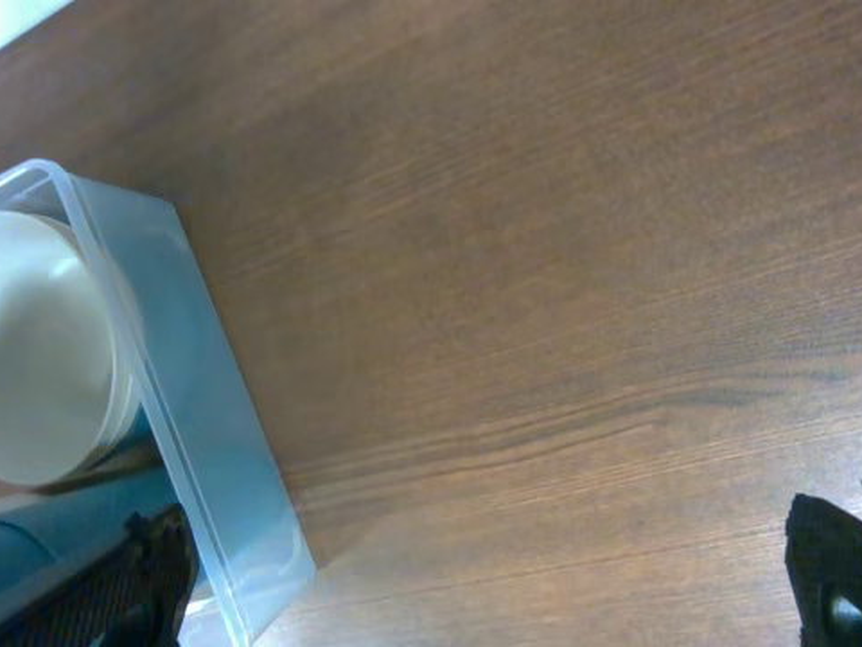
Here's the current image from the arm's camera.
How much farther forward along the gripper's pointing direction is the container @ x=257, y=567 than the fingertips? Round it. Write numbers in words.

nineteen centimetres

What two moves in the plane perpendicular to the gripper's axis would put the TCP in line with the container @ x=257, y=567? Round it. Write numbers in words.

thirteen centimetres left; twenty-one centimetres down

